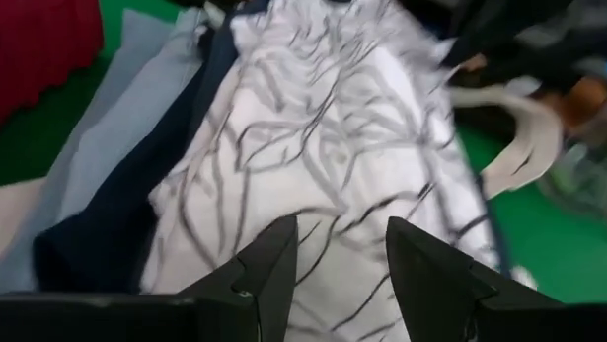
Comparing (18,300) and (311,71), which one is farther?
(311,71)

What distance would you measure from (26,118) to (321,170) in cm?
24.3

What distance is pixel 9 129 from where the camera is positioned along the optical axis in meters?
0.226

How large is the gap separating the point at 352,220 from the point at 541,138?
0.339 meters

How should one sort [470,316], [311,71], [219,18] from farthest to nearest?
[219,18] > [311,71] > [470,316]

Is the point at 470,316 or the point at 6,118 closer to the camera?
the point at 470,316

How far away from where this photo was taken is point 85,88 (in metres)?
0.275

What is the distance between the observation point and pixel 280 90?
16.3 centimetres

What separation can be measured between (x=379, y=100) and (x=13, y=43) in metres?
0.239

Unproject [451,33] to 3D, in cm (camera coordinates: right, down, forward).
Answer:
(12.1, -11.2, 26.0)

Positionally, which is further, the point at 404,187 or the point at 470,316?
the point at 404,187

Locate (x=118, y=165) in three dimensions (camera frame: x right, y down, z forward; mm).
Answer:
(-88, -3, 151)

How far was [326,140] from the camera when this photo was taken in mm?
140

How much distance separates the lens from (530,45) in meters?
0.367

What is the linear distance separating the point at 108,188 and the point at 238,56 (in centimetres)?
11.6

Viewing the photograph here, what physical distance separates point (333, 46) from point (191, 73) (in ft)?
0.337

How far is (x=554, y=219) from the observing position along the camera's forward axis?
0.315 m

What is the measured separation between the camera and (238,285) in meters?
0.061

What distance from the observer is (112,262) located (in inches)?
4.85

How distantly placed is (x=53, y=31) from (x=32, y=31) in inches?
0.77

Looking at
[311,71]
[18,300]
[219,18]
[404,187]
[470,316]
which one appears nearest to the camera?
[18,300]

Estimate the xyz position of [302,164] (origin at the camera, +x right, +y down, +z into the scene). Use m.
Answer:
(0.000, -0.003, 0.130)

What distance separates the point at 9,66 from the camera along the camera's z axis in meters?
0.212
